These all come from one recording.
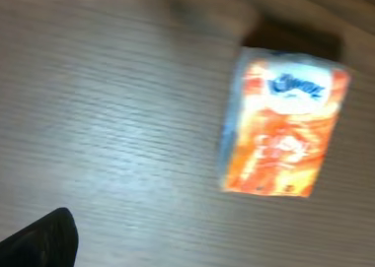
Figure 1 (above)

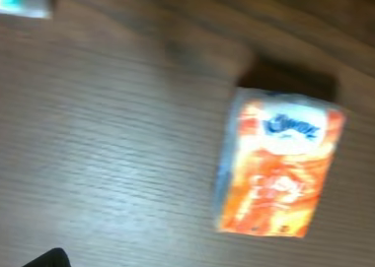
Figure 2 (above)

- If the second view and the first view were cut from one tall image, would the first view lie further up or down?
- Down.
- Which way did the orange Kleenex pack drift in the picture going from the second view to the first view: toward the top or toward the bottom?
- Toward the top.
